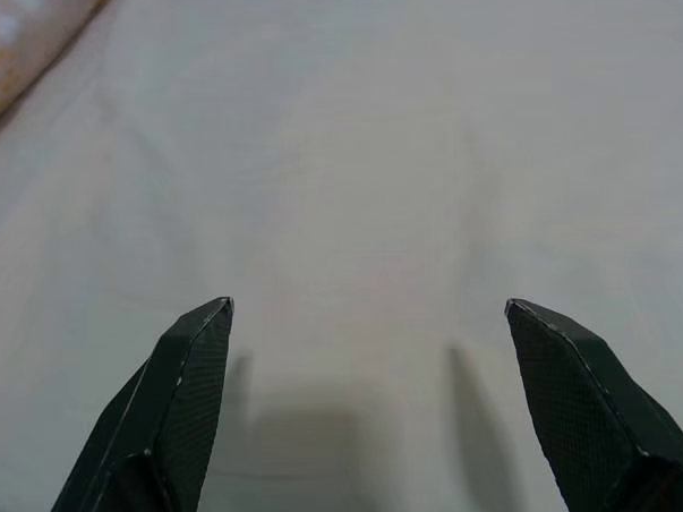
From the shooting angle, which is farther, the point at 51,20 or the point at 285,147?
the point at 51,20

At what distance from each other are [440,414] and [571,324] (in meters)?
0.062

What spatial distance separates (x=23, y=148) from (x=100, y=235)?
4.71 inches

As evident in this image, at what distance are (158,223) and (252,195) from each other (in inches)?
1.80

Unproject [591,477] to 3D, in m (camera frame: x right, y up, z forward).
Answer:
(0.041, -0.036, 0.075)

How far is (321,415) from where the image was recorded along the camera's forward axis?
0.144m

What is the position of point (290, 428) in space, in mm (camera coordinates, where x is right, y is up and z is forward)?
(-16, -54, 143)

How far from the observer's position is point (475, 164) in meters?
0.200

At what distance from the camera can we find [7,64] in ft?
1.109

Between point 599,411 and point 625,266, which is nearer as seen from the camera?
point 599,411

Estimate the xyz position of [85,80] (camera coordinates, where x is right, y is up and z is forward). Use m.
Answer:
(-0.181, 0.124, 0.318)

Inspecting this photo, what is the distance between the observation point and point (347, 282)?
17.3 centimetres

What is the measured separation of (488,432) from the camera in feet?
0.444

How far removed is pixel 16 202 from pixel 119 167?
59 mm

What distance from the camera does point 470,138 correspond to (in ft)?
0.693

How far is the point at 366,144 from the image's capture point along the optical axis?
8.69 inches

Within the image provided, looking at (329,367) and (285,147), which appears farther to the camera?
(285,147)

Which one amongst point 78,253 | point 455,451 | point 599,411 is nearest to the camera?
point 599,411

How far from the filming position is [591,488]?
0.247ft

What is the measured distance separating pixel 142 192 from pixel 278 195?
0.074 m

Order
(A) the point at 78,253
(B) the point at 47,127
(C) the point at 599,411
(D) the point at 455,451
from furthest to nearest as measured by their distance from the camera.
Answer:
(B) the point at 47,127, (A) the point at 78,253, (D) the point at 455,451, (C) the point at 599,411

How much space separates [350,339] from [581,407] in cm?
8.8

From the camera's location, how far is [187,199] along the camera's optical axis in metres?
0.218
